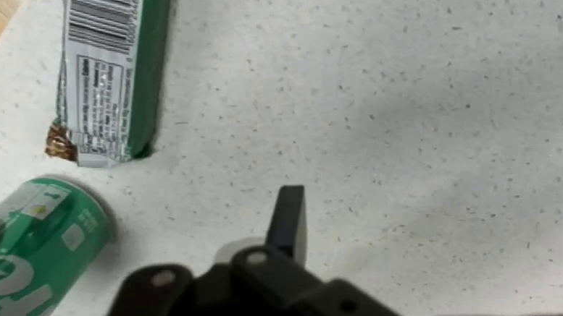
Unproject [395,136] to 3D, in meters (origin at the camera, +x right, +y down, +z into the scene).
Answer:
(0.056, -0.011, 0.257)

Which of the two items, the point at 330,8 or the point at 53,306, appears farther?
the point at 53,306

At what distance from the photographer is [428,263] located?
297 millimetres

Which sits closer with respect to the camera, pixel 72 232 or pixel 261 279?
pixel 261 279

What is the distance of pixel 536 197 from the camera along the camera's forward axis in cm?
25.8

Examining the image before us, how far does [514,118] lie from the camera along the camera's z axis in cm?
23.7

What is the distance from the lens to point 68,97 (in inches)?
10.10

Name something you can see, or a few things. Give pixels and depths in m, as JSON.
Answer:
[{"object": "green-and-white wrapped bar", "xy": [106, 40], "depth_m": 0.235}, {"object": "green can", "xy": [3, 288], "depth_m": 0.257}]

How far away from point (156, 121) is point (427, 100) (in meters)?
0.140

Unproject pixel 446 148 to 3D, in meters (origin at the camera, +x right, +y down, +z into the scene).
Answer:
(0.082, -0.005, 0.254)

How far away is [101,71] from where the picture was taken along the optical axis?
0.803 feet

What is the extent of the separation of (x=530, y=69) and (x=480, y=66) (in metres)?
0.022

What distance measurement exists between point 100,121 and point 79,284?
0.157 meters

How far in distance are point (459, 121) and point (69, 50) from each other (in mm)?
177

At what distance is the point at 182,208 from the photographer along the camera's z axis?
315 millimetres

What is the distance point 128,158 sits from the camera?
289 millimetres

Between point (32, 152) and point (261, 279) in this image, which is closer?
point (261, 279)

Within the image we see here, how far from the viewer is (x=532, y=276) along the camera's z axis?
0.286 m
